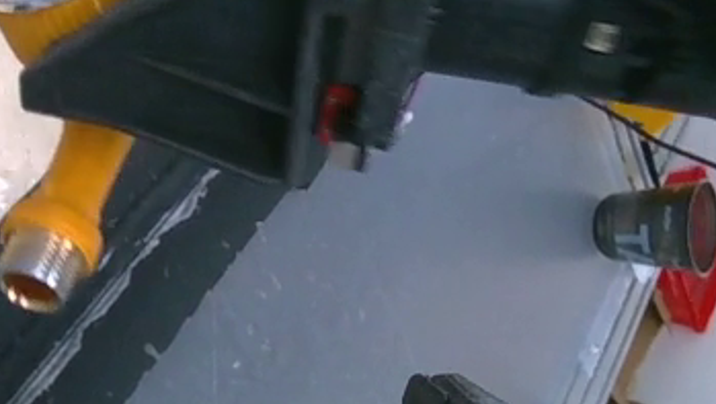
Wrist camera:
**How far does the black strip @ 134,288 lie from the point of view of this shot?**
44.2 centimetres.

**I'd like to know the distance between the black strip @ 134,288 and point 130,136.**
19.9 centimetres.

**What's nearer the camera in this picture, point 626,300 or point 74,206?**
Point 74,206.

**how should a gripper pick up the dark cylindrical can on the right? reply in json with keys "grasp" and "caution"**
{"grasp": "close the fingers around the sides of the can", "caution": "squeeze gently and keep clear of the red object next to it"}

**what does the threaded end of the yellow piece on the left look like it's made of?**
it looks like shiny metal.

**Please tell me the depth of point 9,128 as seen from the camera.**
39.3 centimetres.

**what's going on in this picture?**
a tilted close-up view shows black gripper parts over a grey surface, with a yellow piece with a threaded end on the left and a dark can beside something red on the right.

